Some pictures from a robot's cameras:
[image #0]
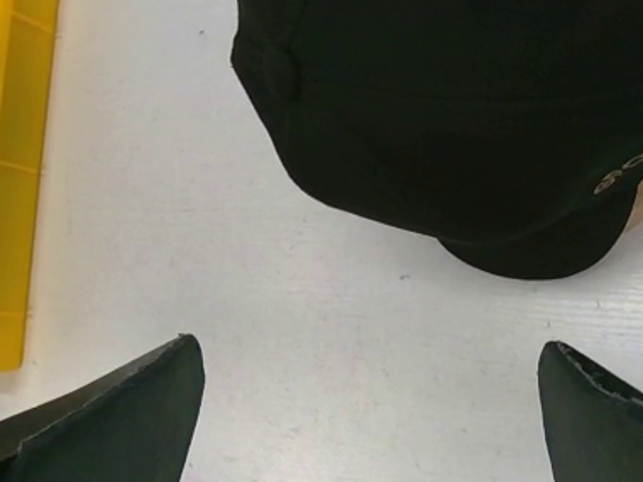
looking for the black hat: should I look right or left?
right
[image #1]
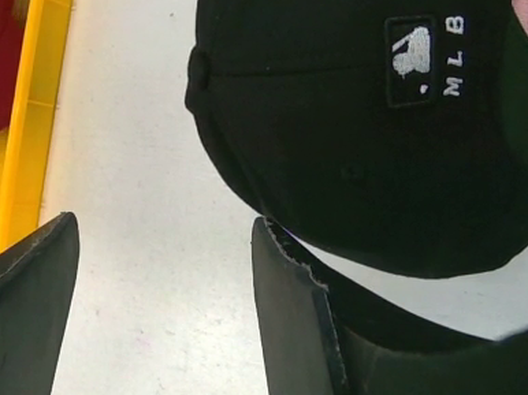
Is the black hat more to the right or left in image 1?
right
